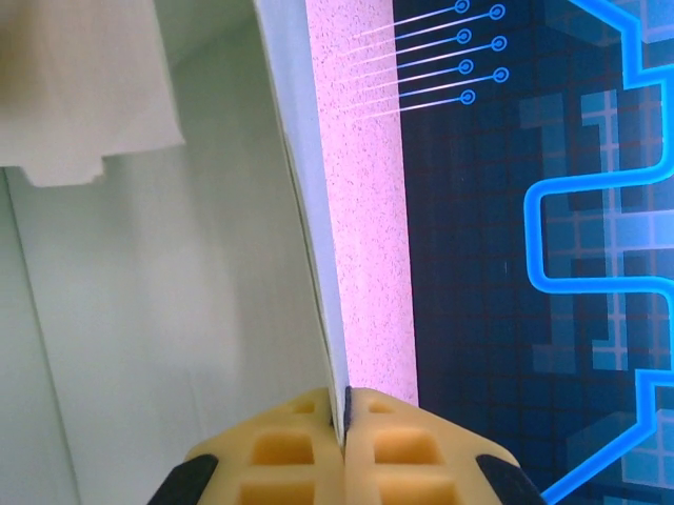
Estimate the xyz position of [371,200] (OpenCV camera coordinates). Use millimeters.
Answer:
(33, -57, 420)

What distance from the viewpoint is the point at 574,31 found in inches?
17.90

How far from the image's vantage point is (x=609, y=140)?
1.472 feet

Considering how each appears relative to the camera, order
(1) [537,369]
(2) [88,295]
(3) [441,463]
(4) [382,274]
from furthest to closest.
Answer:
(1) [537,369], (4) [382,274], (2) [88,295], (3) [441,463]

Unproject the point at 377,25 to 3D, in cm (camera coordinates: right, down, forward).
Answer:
(4.5, -26.5, 47.0)

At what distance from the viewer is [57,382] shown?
4.16 inches

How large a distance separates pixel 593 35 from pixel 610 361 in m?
0.364

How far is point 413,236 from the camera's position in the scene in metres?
0.540

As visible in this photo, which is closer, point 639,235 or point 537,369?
point 639,235

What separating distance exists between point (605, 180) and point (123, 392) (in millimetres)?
507

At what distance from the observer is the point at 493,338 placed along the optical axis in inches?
20.12

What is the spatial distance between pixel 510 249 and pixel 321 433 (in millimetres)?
478

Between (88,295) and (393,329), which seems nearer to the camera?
(88,295)

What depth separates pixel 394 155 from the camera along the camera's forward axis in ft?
1.645

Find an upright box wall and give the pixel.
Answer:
[316,231]

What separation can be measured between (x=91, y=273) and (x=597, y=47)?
21.31 inches

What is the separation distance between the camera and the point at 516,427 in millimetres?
508

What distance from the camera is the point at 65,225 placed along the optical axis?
10.0 centimetres
